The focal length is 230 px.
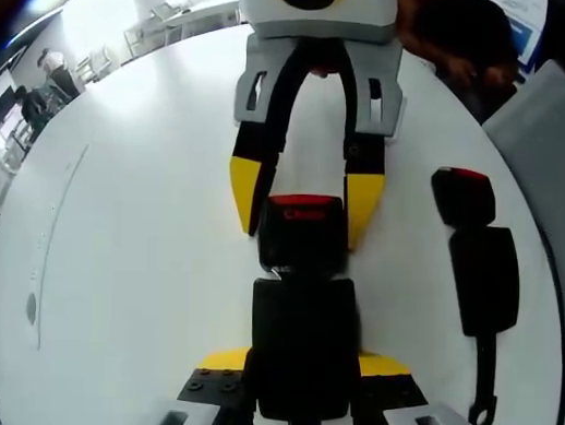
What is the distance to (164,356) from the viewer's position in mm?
116

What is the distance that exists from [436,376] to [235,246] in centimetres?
16.1

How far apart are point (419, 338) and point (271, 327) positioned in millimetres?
94

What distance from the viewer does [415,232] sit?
144 millimetres

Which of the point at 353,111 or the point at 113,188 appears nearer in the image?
the point at 353,111

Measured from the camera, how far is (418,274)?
129 mm

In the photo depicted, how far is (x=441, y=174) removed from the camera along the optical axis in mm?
146

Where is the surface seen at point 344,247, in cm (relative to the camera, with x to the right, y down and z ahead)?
(3.5, 1.9, 12.6)

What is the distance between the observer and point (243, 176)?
0.133 metres

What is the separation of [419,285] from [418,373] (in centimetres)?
5.8

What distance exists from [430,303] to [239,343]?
0.124 meters

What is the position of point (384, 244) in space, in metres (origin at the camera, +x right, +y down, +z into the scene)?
(0.068, 0.020, 0.142)

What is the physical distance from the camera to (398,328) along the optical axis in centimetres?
11.4

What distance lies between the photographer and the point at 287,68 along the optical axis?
119 millimetres

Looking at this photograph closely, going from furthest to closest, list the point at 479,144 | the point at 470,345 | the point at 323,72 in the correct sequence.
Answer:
the point at 479,144, the point at 323,72, the point at 470,345

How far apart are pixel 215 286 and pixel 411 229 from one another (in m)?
0.140

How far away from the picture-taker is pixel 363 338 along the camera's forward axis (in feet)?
0.373

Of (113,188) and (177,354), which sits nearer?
(177,354)

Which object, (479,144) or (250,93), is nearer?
(250,93)

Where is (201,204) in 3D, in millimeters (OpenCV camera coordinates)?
(-62, -7, 170)

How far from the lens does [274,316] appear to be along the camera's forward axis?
95mm

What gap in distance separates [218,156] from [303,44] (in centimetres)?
11.8

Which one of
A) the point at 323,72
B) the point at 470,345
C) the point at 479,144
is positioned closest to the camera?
the point at 470,345
